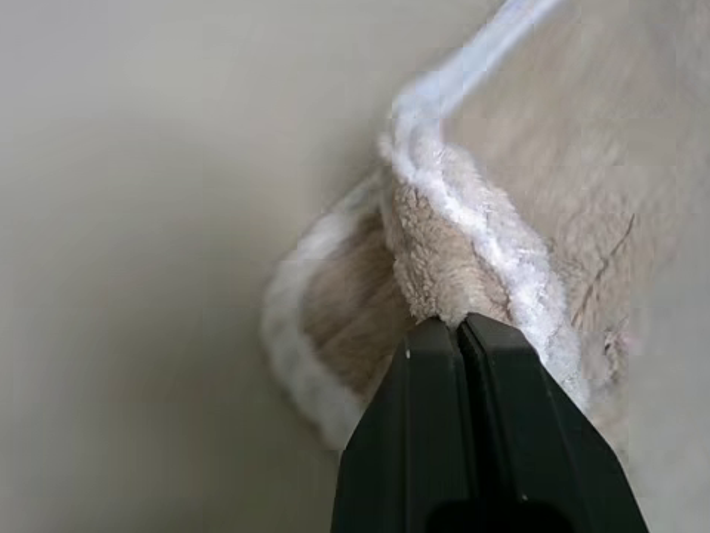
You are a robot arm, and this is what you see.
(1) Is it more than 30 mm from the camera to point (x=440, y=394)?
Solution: yes
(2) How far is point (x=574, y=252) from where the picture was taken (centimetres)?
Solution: Depth: 13.2 cm.
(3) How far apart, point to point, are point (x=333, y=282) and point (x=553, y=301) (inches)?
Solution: I get 2.0 in.
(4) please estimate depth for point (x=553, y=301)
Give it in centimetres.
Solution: Maybe 12.1 cm.
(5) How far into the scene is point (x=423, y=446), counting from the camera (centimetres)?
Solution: Roughly 6.2 cm.
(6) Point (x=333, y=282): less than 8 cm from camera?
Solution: no
